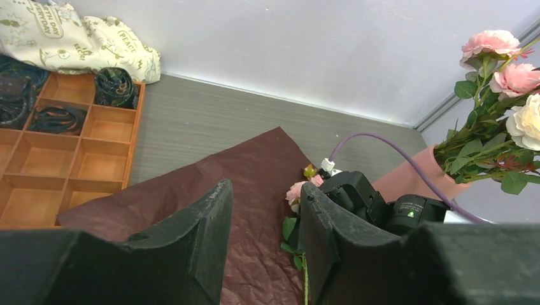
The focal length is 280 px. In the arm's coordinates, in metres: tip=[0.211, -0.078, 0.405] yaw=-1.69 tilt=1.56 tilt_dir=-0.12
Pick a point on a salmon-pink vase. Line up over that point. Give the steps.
Salmon-pink vase: at (402, 182)
Where the gripper would land: below the picture
Gap right in the picture ≈ 0.326 m
Gap up in the picture ≈ 0.192 m
Picture right, in the arm's axes = (cos(yaw), sin(yaw)) = (cos(-1.69), sin(-1.69)) = (-0.119, -0.993)
Picture up, in the arm's axes = (-sin(yaw), cos(yaw)) = (0.993, -0.119)
Move = gap right × picture right + gap up × picture up = 0.326 × (-0.119, -0.993) + 0.192 × (0.993, -0.119) = (0.152, -0.347) m
Target = tip + move = (0.211, -0.078) + (0.152, -0.347) = (0.363, -0.425) m
Distance to move = √(0.152² + (-0.347)²) = 0.379 m
Lined up before moving (within 0.02 m)? 0.379 ≥ 0.02, so no
